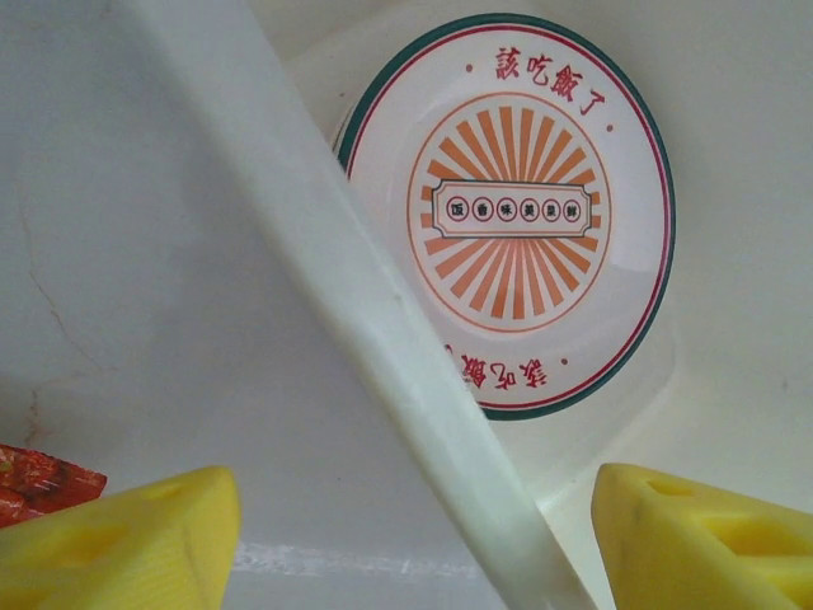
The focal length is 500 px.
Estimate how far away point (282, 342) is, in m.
0.237
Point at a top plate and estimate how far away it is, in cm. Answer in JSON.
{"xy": [503, 158], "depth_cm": 23.4}
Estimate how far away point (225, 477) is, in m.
0.089
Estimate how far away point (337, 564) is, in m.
0.254
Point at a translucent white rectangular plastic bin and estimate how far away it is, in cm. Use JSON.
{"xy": [165, 352], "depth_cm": 21.9}
